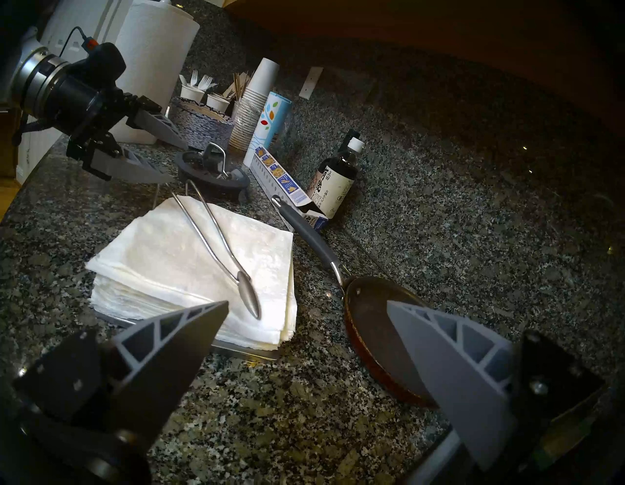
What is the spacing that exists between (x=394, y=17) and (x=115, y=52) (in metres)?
0.502

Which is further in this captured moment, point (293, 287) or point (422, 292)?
point (422, 292)

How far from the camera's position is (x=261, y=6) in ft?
2.127

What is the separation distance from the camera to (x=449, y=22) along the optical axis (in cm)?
31.5

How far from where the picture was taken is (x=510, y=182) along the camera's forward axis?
0.339 m

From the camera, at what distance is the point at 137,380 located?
0.053m

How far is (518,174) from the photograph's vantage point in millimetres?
329

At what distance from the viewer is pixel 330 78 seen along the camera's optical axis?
684mm

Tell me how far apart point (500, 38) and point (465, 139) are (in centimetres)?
18.3

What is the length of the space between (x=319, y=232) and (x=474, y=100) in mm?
401

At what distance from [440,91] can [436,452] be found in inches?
23.08

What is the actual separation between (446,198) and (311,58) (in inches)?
27.46

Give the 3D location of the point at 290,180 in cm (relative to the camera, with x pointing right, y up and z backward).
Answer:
(-3.8, 12.5, -49.3)

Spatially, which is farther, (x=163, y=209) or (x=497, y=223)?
(x=497, y=223)

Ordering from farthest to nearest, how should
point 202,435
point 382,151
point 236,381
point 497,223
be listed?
point 382,151 > point 497,223 > point 236,381 > point 202,435

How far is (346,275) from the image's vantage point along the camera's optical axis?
346 mm

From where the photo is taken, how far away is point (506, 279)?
337mm

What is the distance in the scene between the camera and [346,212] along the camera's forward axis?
1.985ft

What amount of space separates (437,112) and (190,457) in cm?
60.8

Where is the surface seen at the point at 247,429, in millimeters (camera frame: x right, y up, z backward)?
(-47, -145, -163)

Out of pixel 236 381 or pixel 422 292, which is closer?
pixel 236 381

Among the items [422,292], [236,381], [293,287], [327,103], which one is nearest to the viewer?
[236,381]

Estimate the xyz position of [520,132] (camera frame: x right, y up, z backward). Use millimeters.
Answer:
(348, 178, -323)
